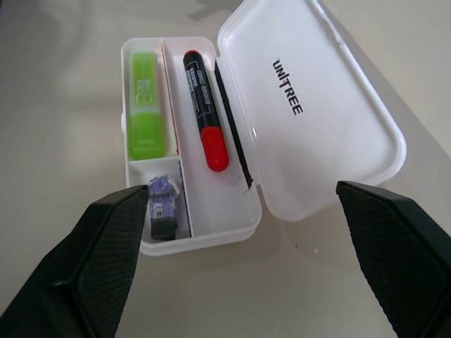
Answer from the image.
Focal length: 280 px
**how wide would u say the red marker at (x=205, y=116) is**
Approx. 1.7 centimetres.

